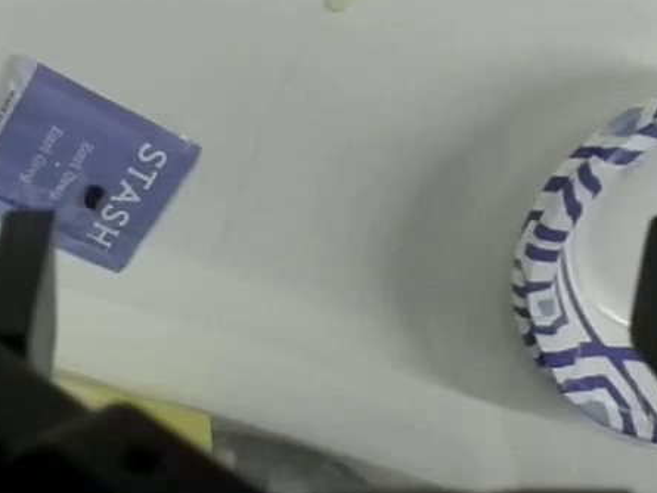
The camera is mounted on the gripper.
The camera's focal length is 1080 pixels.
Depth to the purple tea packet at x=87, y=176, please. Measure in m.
0.412 m
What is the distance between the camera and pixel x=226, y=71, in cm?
40.0 cm
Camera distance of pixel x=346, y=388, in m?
0.477 m
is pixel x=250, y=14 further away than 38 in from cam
nope
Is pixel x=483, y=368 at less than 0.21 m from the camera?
nope
